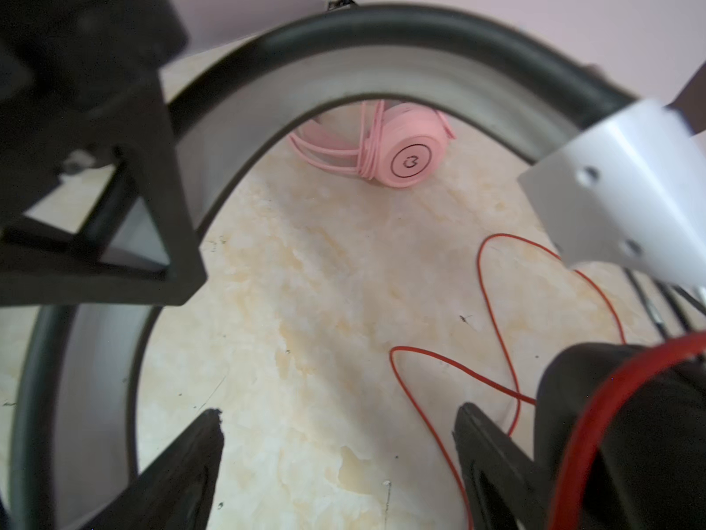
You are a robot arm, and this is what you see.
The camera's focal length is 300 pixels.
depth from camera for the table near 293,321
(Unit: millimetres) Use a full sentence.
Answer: The camera is separated from the table near 293,321 by 320 mm.
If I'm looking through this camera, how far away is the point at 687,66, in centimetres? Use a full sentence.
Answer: Seen from the camera, the point at 687,66 lies at a depth of 36.9 cm.
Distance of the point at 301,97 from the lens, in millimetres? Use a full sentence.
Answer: Along the camera's viewing axis, the point at 301,97 is 88 mm out.
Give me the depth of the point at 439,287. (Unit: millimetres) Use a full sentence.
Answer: The distance from the camera to the point at 439,287 is 374 mm.
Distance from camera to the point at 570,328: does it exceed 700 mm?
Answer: no
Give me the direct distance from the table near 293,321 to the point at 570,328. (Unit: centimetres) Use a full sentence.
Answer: Measured point to point, the table near 293,321 and the point at 570,328 are 34.4 cm apart.
